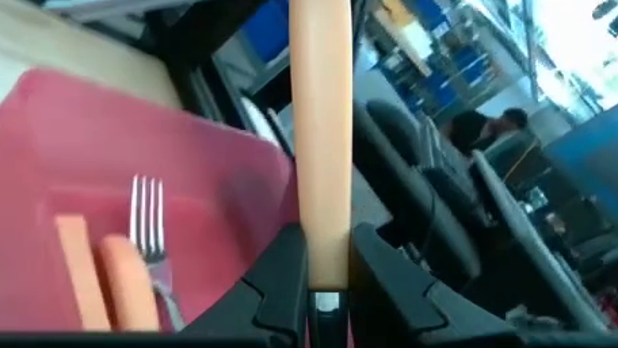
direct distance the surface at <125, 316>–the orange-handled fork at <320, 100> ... 16.1 cm.
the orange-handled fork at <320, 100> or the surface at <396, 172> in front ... The orange-handled fork at <320, 100>.
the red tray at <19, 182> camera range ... 15.2 cm.
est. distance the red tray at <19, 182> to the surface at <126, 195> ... 10.2 cm.
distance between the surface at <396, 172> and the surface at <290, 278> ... 59.0 cm.
